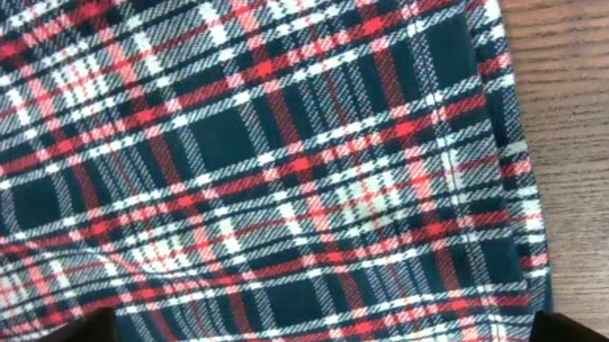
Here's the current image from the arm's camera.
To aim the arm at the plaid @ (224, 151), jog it 4.1cm left and 1.4cm up.
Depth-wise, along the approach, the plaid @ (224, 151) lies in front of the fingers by 7.4cm.
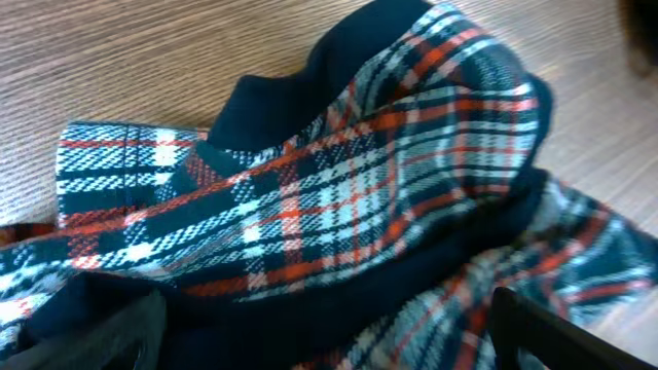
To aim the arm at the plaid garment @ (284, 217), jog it 1.6cm left and 0.8cm up.
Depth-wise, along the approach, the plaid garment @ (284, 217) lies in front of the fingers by 3.4cm.
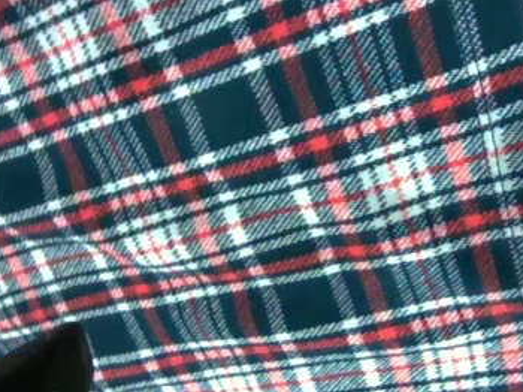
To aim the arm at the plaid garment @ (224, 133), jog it 3.6cm left and 1.7cm up.
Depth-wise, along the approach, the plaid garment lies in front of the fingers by 7.5cm.
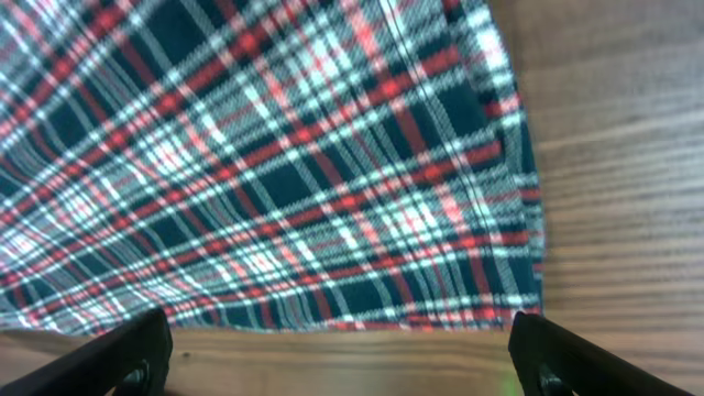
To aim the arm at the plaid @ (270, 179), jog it 3.6cm left and 1.1cm up.
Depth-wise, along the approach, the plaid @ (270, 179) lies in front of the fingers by 7.8cm.
